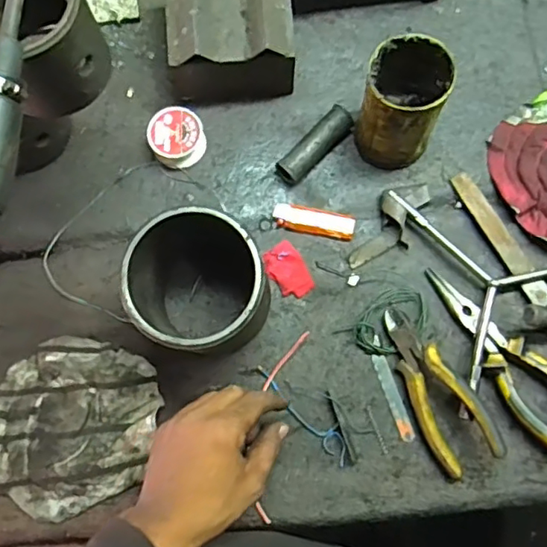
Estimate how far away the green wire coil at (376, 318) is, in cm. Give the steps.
Endpoints: (355, 325), (426, 325)
Real span ≈ 6.8 cm
Apparent span = 426 - 355 = 71 px
Focal length ≈ 570 px
Distance = focal length × real span / apparent span = 570 × 6.8 / 71 = 54.6 cm
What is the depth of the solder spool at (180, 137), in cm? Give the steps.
Endpoints: (176, 106), (176, 169)
Real span ≈ 6.4 cm
Apparent span = 169 - 106 = 63 px
Distance = focal length × real span / apparent span = 570 × 6.4 / 63 = 57.9 cm
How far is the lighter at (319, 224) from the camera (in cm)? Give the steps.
Endpoints: (272, 213), (354, 229)
Real span ≈ 8.3 cm
Apparent span = √((354 - 272)² + (229 - 213)²) = 84 px
Distance = focal length × real span / apparent span = 570 × 8.3 / 84 = 56.3 cm
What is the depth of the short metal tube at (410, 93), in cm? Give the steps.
Endpoints: (419, 33), (389, 169)
Real span ≈ 13.2 cm
Apparent span = √((419 - 389)² + (169 - 33)²) = 139 px
Distance = focal length × real span / apparent span = 570 × 13.2 / 139 = 54.1 cm
